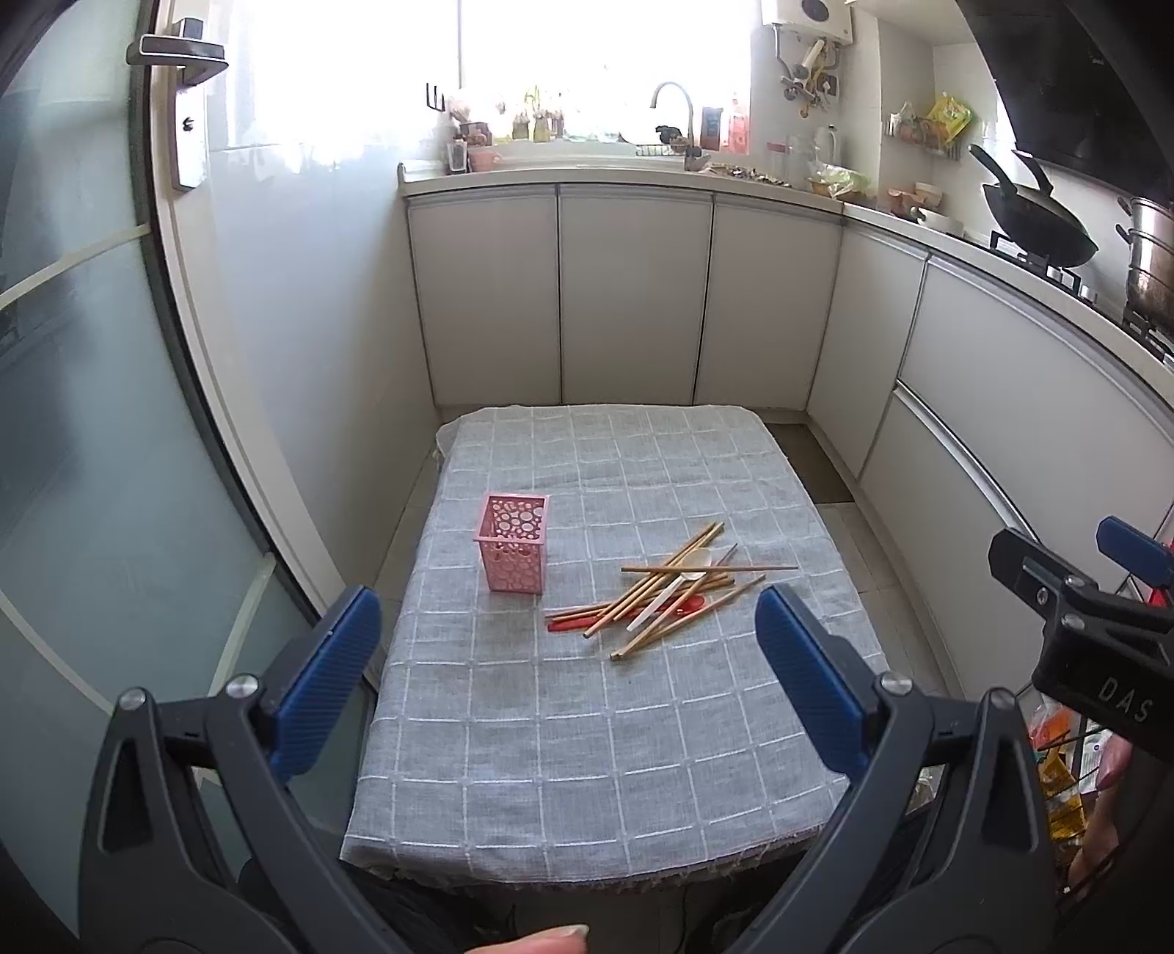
Q1. How long do you think the pink perforated holder at (514, 544) is?
Options: 11.8 centimeters | 25.5 centimeters
A1. 11.8 centimeters

Q2. width check, the pink perforated holder at (514, 544) vs 20 centimeters: is it wider
Options: Yes | No
A2. No

Q3. Looking at this photo, is the pink perforated holder at (514, 544) or the grey checked tablecloth at (602, 734) farther from where the picture was taken?
Options: the grey checked tablecloth | the pink perforated holder
A3. the pink perforated holder

Q4. Depth of the white spoon at (679, 580) from the viewer?
Options: 10.8 centimeters | 52.1 centimeters | 30.8 centimeters | 18.2 centimeters
A4. 52.1 centimeters

